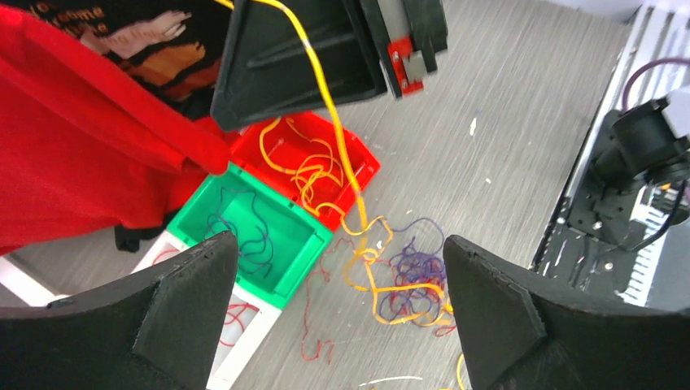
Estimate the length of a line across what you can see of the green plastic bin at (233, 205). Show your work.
Physical span ≈ 18.3 cm
Edge pixels: (194, 194), (307, 272)
Apparent span = √((307 - 194)² + (272 - 194)²) = 137 px
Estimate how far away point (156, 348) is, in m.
0.084
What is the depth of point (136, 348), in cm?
7.6
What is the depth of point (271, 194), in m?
0.459
